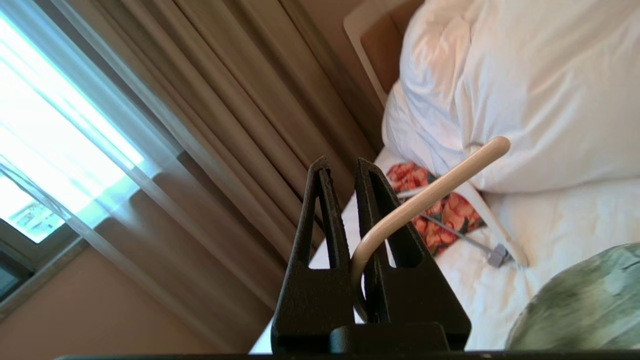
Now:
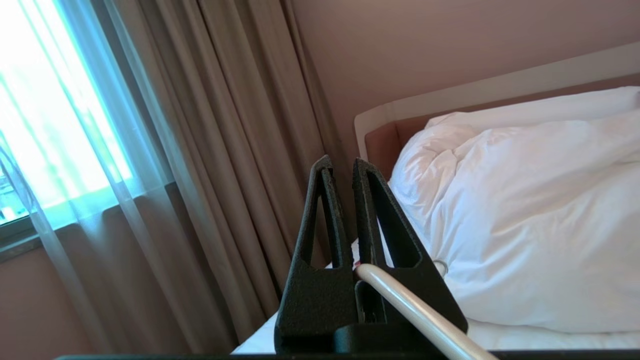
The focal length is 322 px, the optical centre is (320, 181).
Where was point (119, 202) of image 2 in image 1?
[139, 186]
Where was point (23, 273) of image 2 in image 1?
[84, 273]
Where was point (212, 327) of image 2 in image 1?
[271, 271]
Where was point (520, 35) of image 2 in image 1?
out of view
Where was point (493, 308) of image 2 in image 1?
[545, 174]
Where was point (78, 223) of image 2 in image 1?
[111, 216]
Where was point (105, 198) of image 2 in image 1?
[125, 187]
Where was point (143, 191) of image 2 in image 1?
[158, 169]
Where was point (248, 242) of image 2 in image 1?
[276, 186]
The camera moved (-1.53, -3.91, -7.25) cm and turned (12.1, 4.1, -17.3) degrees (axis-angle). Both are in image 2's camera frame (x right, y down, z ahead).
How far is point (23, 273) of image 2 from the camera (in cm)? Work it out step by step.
Same point in image 1: (84, 273)
Lens distortion: small
Corrected for the turn = (84, 273) rotated by (-12.1, -4.1, 17.3) degrees = (-1, 268)
Shift in x = -1 - 23 = -24 px
Pixels from centre = -1 - 320 = -321 px
Depth = (focal length * move right - pixels from centre * move ahead) / shift = (322 * (-1.53) - (-321) * (-7.25)) / (-24) = (-492.66 - 2327.25) / (-24) = -2819.91 / (-24) = 117.5 cm
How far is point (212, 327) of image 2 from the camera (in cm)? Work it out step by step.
Same point in image 1: (271, 271)
Lens distortion: small
Corrected for the turn = (271, 271) rotated by (-12.1, -4.1, 17.3) degrees = (204, 326)
Shift in x = 204 - 212 = -8 px, too small to triangulate
Depth by eye ≈ 165.2 cm
